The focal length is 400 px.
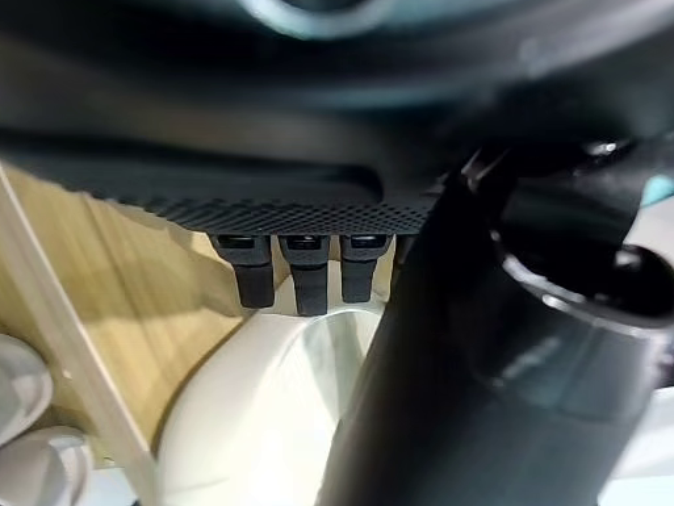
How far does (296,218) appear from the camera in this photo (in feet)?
0.290

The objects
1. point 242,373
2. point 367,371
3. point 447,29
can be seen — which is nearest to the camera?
point 447,29

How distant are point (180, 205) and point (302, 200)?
0.93 inches

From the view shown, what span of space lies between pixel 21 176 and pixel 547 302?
203 millimetres

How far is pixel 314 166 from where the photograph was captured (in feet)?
0.211

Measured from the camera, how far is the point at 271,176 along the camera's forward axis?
0.067 metres

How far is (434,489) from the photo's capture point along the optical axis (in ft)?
0.219

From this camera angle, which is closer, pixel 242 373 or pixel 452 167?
pixel 452 167

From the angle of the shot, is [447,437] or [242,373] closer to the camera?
[447,437]

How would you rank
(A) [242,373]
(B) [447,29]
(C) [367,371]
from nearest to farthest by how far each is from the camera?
1. (B) [447,29]
2. (C) [367,371]
3. (A) [242,373]

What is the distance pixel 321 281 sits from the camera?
0.160 meters

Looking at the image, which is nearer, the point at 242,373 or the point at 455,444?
the point at 455,444

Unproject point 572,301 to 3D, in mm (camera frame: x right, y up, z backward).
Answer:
(31, -6, -52)

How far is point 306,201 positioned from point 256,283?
0.076m

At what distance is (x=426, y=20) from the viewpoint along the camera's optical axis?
4.9 centimetres

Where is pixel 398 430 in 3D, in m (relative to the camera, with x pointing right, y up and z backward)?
(0.011, -0.032, -0.069)

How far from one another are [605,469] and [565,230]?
40 millimetres

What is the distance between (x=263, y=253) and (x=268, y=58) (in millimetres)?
80

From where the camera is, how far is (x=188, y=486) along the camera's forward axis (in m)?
0.167

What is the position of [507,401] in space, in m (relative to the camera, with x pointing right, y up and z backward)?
(0.026, -0.022, -0.058)

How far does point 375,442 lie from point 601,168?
59 millimetres

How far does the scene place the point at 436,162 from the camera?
6.3 cm

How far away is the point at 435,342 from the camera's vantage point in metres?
0.063
